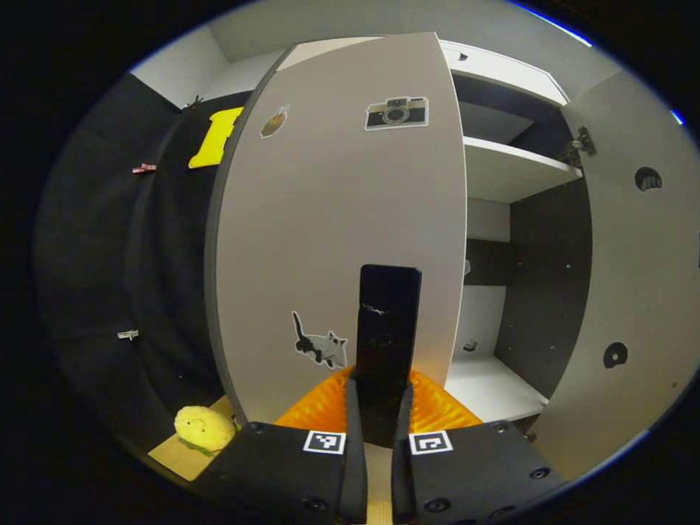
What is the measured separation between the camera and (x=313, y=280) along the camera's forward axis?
6.16 inches

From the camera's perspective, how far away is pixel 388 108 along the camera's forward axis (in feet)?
0.473

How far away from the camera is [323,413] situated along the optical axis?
0.275 feet

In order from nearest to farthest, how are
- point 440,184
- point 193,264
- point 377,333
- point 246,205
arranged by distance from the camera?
point 377,333
point 440,184
point 246,205
point 193,264

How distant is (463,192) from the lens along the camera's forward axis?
0.129 meters

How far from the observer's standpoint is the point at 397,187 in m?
0.141

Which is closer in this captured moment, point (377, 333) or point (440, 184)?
point (377, 333)

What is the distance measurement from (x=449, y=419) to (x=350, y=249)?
12.2cm

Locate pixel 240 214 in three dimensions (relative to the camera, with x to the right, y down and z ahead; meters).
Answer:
(-0.092, -0.045, 0.178)

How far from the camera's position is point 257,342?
17.4 cm

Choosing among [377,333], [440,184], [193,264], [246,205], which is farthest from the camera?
[193,264]

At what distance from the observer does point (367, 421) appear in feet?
0.361

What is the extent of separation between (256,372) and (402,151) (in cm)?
23.4

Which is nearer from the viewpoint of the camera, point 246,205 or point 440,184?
point 440,184

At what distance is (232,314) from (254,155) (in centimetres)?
15.6

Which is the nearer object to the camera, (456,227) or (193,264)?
(456,227)

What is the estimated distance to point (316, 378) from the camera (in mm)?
160

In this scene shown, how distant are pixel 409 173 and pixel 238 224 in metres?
0.140

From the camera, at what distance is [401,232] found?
14.0 cm

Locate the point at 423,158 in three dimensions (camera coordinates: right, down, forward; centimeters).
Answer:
(4.8, -8.0, 13.8)

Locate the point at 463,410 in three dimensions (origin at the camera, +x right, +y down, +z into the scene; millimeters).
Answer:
(49, 77, 76)

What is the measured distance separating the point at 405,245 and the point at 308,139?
121 mm

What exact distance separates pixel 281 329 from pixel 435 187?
0.522 feet
